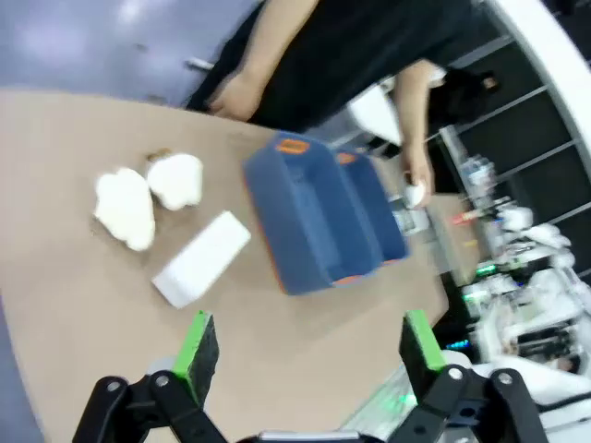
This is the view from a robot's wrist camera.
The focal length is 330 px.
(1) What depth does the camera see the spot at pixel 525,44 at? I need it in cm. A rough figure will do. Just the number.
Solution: 307
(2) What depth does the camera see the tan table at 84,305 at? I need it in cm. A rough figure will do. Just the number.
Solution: 32
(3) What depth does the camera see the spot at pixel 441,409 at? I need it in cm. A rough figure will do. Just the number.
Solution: 8
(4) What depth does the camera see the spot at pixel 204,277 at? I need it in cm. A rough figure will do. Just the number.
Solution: 37
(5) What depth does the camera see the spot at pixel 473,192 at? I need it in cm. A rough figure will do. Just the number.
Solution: 343
